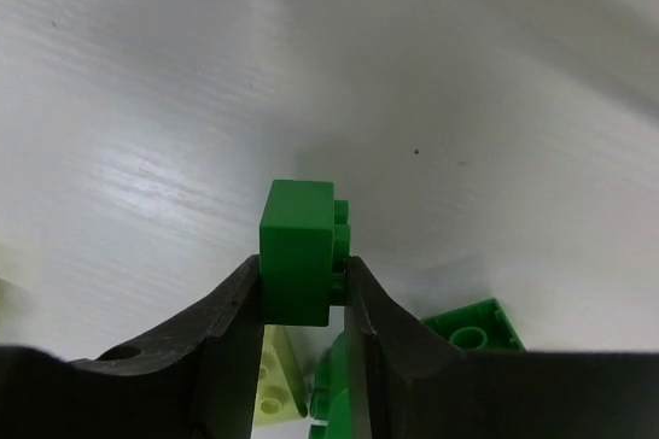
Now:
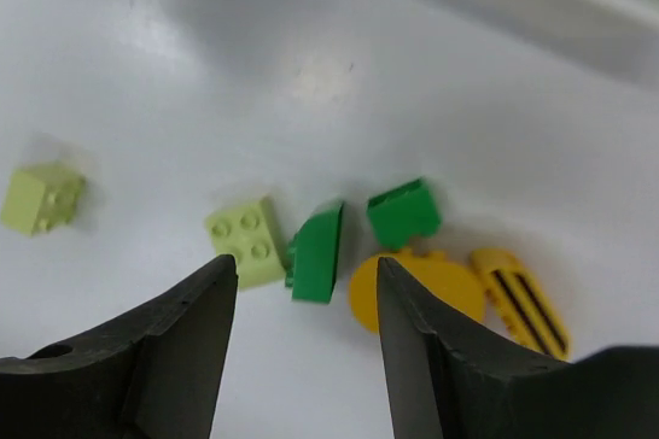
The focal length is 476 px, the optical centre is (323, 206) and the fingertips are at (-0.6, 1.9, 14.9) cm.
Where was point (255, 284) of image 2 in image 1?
[266, 423]
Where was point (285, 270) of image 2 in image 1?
[300, 413]
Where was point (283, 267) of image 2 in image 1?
[298, 410]
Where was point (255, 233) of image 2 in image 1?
[266, 381]
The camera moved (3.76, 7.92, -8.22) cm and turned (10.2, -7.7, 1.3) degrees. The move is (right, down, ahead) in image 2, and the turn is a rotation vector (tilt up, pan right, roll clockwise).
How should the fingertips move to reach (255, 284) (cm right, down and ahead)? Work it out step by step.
Match in image 1: (266, 423)
Lens distortion: small
With the camera's turn undone = (266, 423) rotated by (-10.2, 7.7, -1.3) degrees = (334, 534)
Parallax in y = 534 - 284 = 250 px
Pixels from centre = 534 - 206 = 328 px
Depth = (focal length * move down - pixels from centre * move ahead) / parallax = (476 * 7.92 - 328 * (-8.22)) / 250 = (3769.92 - (-2696.16)) / 250 = 6466.08 / 250 = 25.9 cm
Right of the camera = (x - centre x) * depth / focal length = (255 - 323) * 25.9 / 476 = -3.7 cm
Down from the camera = (y - centre y) * depth / focal length = (284 - 206) * 25.9 / 476 = 4.2 cm
Offset = (right, down, depth) - fingertips = (-3.7, 4.2, 25.9) - (-0.6, 1.9, 14.9) = (-3.1, 2.3, 11.0) cm
Between the fingers? no
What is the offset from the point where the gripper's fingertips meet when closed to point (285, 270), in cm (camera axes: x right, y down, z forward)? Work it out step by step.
Match in image 1: (300, 413)
Lens distortion: small
With the camera's turn undone = (300, 413) rotated by (-10.2, 7.7, -1.3) degrees = (371, 524)
Parallax in y = 524 - 270 = 254 px
Pixels from centre = 524 - 206 = 318 px
Depth = (focal length * move down - pixels from centre * move ahead) / parallax = (476 * 7.92 - 318 * (-8.22)) / 254 = (3769.92 - (-2613.96)) / 254 = 6383.88 / 254 = 25.1 cm
Right of the camera = (x - centre x) * depth / focal length = (285 - 323) * 25.1 / 476 = -2.0 cm
Down from the camera = (y - centre y) * depth / focal length = (270 - 206) * 25.1 / 476 = 3.4 cm
Offset = (right, down, depth) - fingertips = (-2.0, 3.4, 25.1) - (-0.6, 1.9, 14.9) = (-1.4, 1.5, 10.2) cm
Between the fingers? no
